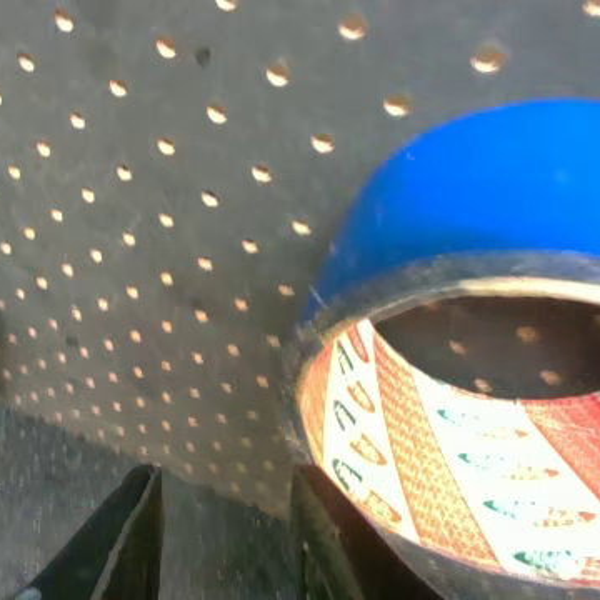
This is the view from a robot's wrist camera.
Please give the horizontal and the vertical move that line up the jaws with the pegboard seen at (112, 150). (in centimeters) Roughly is fine.
3 centimeters to the left, 4 centimeters up

Measured only along the gripper's pointing direction, how far away from the fingertips is the pegboard seen at (112, 150) (centimeters)? Roughly is fine.
8 centimeters

